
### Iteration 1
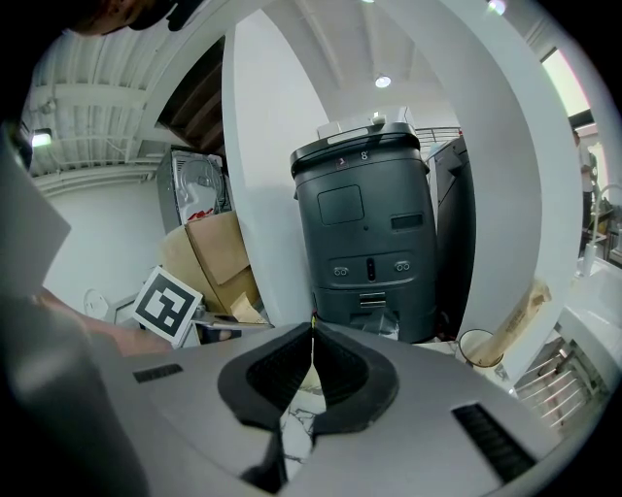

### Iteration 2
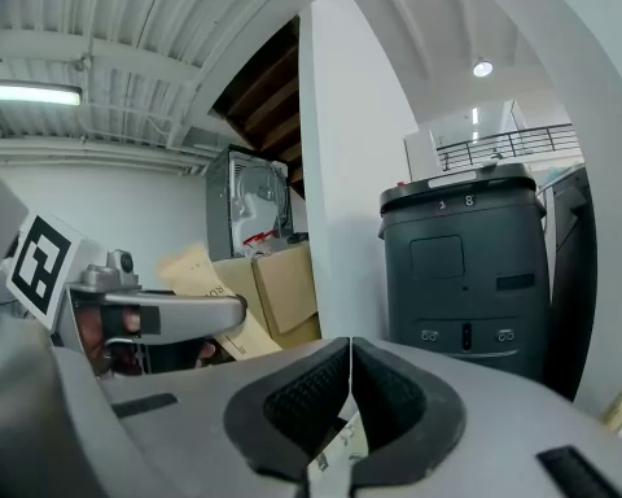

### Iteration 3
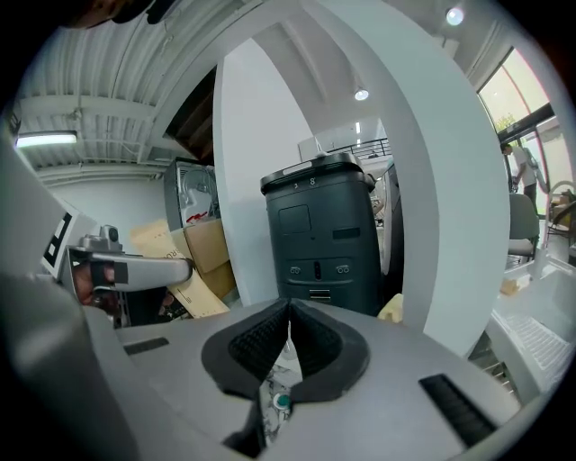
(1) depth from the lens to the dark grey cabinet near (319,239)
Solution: 58.9 centimeters.
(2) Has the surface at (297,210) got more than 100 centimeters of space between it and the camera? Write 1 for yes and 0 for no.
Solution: 0
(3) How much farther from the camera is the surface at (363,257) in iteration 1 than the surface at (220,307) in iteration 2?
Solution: 37.7 centimeters.
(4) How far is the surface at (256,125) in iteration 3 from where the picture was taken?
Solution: 95.2 centimeters.
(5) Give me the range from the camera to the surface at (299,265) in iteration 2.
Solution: 71.7 centimeters.
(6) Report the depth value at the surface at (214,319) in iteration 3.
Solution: 6.3 centimeters.
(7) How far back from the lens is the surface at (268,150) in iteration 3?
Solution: 108.8 centimeters.
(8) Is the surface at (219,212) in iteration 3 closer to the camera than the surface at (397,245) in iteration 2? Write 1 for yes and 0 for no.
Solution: 0
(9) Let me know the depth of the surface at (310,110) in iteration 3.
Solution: 398.9 centimeters.
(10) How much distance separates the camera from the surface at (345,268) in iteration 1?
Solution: 55.6 centimeters.
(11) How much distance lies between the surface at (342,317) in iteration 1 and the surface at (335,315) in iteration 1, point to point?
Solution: 3.3 centimeters.
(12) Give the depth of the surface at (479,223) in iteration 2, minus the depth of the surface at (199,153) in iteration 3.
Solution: -142.9 centimeters.
